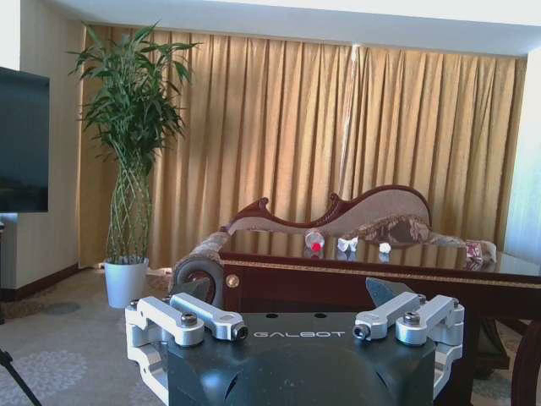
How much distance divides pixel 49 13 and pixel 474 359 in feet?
12.070

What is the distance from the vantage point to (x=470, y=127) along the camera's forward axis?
3.200m

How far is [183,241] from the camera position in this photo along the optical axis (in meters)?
3.252

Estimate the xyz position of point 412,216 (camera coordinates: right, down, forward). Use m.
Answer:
(1.042, 0.071, 2.465)

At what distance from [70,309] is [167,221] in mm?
1116

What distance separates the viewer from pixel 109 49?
9.679 feet

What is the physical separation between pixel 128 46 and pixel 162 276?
79.23 inches

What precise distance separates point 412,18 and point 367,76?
2.771 ft

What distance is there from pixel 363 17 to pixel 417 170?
1529 mm

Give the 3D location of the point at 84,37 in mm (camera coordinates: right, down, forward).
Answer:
(-1736, -1580, 3071)

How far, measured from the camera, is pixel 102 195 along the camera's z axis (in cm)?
323.9

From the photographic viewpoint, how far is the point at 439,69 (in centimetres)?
316.9

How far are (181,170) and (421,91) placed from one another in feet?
7.988

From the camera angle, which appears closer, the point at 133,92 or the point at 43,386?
the point at 43,386

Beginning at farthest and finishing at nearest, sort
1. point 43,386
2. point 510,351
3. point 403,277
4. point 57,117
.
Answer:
point 57,117, point 510,351, point 43,386, point 403,277

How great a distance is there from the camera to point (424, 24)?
2.415 meters

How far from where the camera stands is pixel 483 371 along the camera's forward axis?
1998 mm

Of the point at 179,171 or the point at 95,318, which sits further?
the point at 179,171

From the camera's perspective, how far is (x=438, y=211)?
327.4 centimetres

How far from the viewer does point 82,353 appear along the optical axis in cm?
188.9

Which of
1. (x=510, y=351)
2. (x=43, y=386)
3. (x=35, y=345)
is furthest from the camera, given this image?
(x=510, y=351)

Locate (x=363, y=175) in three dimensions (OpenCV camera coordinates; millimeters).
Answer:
(901, -312, 3252)

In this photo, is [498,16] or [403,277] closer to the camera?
[403,277]
